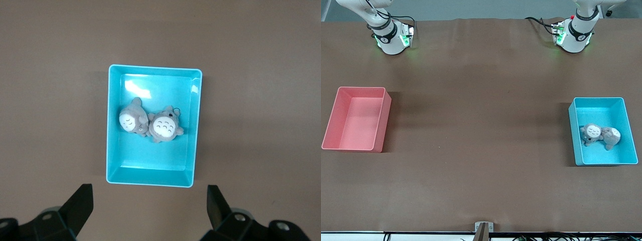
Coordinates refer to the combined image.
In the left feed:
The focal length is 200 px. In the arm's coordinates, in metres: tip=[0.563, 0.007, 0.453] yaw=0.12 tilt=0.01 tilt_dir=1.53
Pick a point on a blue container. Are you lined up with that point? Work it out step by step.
Blue container: at (112, 125)
Where the gripper would land: (158, 133)
Error right in the image: about -0.131 m
Error up in the image: about 0.023 m
Image right, in the arm's axes = (cos(yaw), sin(yaw)) = (cos(0.12), sin(0.12)) = (0.993, 0.120)
Image up, in the arm's axes = (-sin(yaw), cos(yaw)) = (-0.120, 0.993)
Move = error right * image right + error up * image up = -0.131 * (0.993, 0.120) + 0.023 * (-0.120, 0.993) = (-0.133, 0.007) m
Target = tip + move = (0.563, 0.007) + (-0.133, 0.007) = (0.430, 0.014) m
Length of the move = sqrt((-0.133)^2 + 0.007^2) = 0.133 m
Lined up (within 0.02 m)? 0.133 >= 0.02, so no
